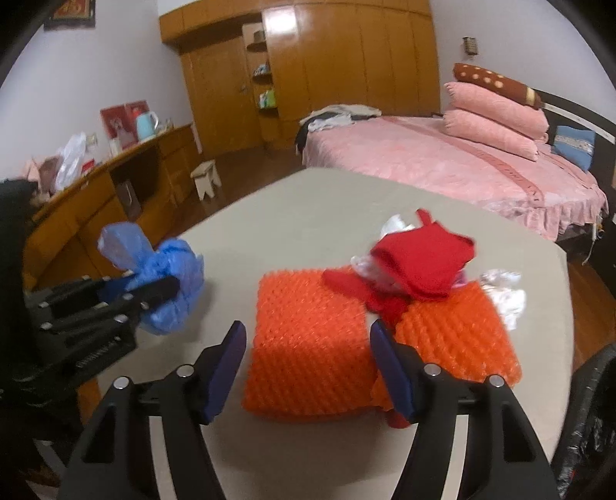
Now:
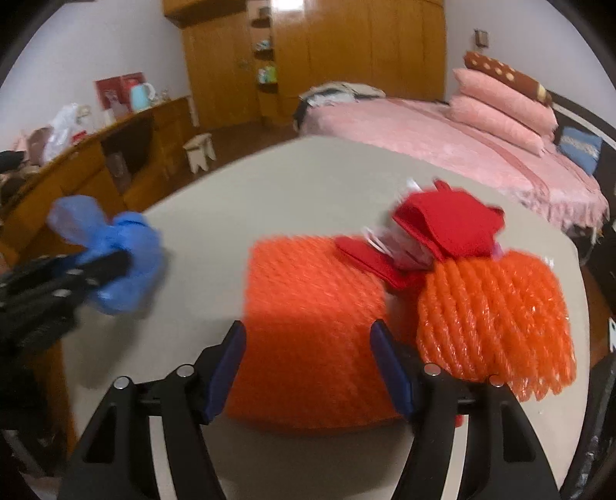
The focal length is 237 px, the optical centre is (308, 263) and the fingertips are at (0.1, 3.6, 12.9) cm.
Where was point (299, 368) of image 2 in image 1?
[297, 371]
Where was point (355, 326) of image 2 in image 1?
[341, 340]
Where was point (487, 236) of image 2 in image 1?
[454, 269]
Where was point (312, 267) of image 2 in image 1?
[307, 295]
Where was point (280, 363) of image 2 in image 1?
[281, 370]
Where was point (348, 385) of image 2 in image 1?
[334, 382]
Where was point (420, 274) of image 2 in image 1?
[397, 298]
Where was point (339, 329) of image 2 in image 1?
[328, 343]
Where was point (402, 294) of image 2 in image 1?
[381, 314]
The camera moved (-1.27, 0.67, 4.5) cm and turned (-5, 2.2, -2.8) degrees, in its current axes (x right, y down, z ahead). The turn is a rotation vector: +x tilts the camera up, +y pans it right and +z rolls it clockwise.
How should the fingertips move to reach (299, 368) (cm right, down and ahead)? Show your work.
Match in image 1: (297, 371)
Lens distortion: too large to triangulate
Depth ≈ 12.1 cm
Right of the camera ≈ -0.5 cm
Down from the camera ≈ 5.8 cm
Offset = (right, down, depth) - fingertips = (-0.5, 5.8, 12.1) - (0.1, 3.6, 12.9) = (-0.6, 2.2, -0.8) cm
Between the fingers? no
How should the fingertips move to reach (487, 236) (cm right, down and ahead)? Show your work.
Match in image 1: (454, 269)
Lens distortion: too large to triangulate
Depth ≈ 12.3 cm
Right of the camera ≈ 11.9 cm
Down from the camera ≈ -1.7 cm
Offset = (right, down, depth) - fingertips = (11.9, -1.7, 12.3) - (0.1, 3.6, 12.9) = (11.8, -5.3, -0.6) cm
Between the fingers? no
